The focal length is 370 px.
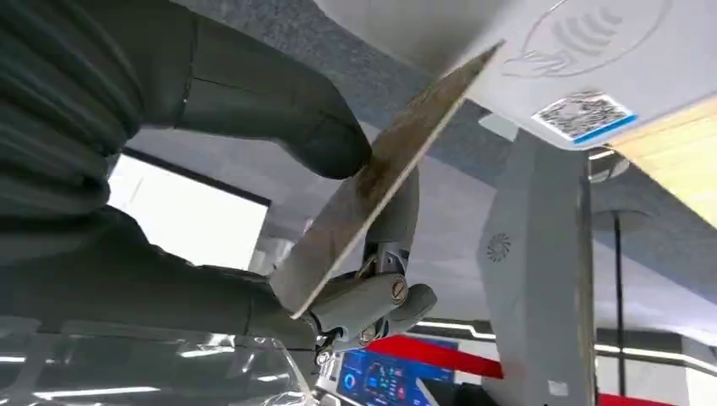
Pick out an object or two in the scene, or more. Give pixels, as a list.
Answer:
- sensor (609, 58)

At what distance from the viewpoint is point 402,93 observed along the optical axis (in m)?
1.421

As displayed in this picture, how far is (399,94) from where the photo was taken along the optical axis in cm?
142.4

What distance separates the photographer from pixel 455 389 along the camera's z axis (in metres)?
1.008

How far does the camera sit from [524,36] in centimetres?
9.7
